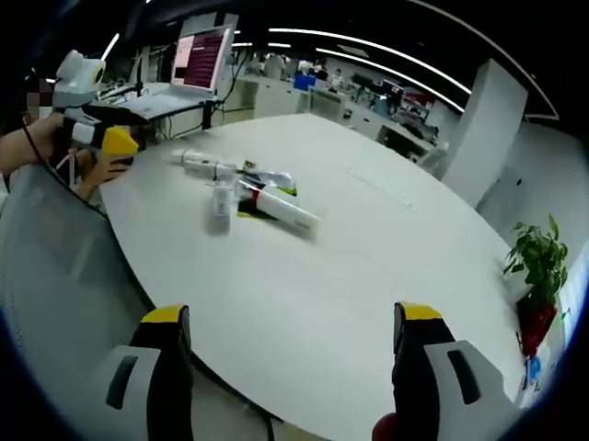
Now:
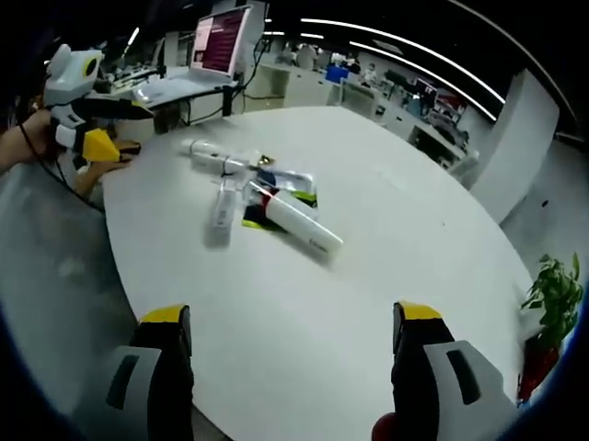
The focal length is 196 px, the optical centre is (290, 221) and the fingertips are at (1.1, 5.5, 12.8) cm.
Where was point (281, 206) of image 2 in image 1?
[268, 197]
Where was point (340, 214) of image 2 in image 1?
[319, 202]
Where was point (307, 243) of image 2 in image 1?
[293, 224]
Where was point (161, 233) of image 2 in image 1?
[166, 228]
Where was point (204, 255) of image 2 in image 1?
[206, 242]
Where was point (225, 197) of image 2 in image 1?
[220, 193]
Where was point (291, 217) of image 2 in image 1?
[277, 205]
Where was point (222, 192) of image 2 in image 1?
[218, 190]
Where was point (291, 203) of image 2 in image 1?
[276, 195]
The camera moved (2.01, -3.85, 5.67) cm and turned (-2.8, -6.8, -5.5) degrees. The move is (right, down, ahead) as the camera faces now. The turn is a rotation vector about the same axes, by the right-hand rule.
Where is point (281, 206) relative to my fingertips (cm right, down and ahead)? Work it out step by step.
In image 1: (268, 197)
Lens distortion: small
With the camera's turn undone = (268, 197) rotated by (2.8, 6.8, 5.5) degrees = (294, 186)
Parallax in y = 186 − 206 = -20 px
Pixels from centre = 186 − 221 = -35 px
Depth = (focal length × move down − pixels from centre × move ahead) ÷ parallax = (196 × (-3.85) − (-35) × 5.67) ÷ (-20) = (-754.6 − (-198.45)) ÷ (-20) = -556.15 ÷ (-20) = 27.8 cm
Right of the camera = (x − centre x) × depth ÷ focal length = (281 − 290) × 27.8 ÷ 196 = -1.3 cm
Down from the camera = (y − centre y) × depth ÷ focal length = (206 − 221) × 27.8 ÷ 196 = -2.1 cm
From the fingertips = (right, down, depth) − fingertips = (-1.3, -2.1, 27.8) − (1.1, 5.5, 12.8) = (-2.4, -7.6, 15.0) cm
Between the fingers? no
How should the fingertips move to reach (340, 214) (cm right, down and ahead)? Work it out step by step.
In image 1: (319, 202)
Lens distortion: small
With the camera's turn undone = (319, 202) rotated by (2.8, 6.8, 5.5) degrees = (346, 196)
Parallax in y = 196 − 214 = -18 px
Pixels from centre = 196 − 221 = -25 px
Depth = (focal length × move down − pixels from centre × move ahead) ÷ parallax = (196 × (-3.85) − (-25) × 5.67) ÷ (-18) = (-754.6 − (-141.75)) ÷ (-18) = -612.85 ÷ (-18) = 34.0 cm
Right of the camera ≈ 8.9 cm
Down from the camera ≈ -1.3 cm
From the fingertips = (right, down, depth) − fingertips = (8.9, -1.3, 34.0) − (1.1, 5.5, 12.8) = (7.8, -6.8, 21.2) cm
Between the fingers? no
